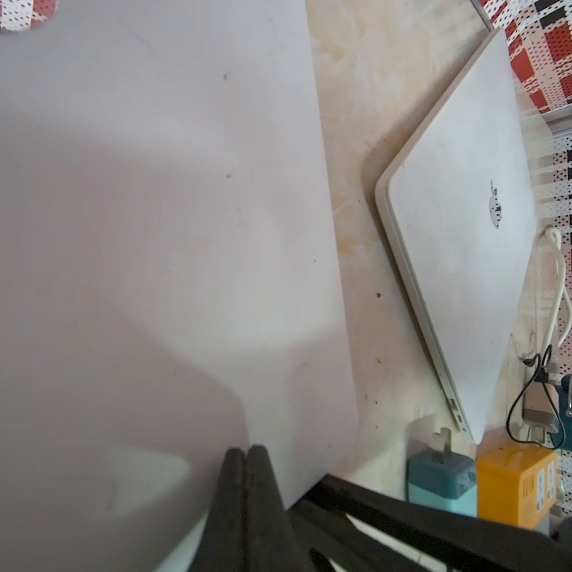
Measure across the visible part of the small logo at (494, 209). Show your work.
Real span ≈ 3.2 cm
Edges: (493, 185), (496, 227)
Span in pixels = √((496 − 493)² + (227 − 185)²) = 42 px
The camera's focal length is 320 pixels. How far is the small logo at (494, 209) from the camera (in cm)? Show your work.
Distance from the camera = focal length × real span / span in pixels = 320 × 3.2 / 42 = 24.4 cm
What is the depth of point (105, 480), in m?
0.073
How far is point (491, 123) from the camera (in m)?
0.256
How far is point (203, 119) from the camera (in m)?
0.091
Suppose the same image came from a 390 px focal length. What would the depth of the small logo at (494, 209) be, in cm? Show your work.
Distance from the camera = focal length × real span / span in pixels = 390 × 3.2 / 42 = 29.7 cm
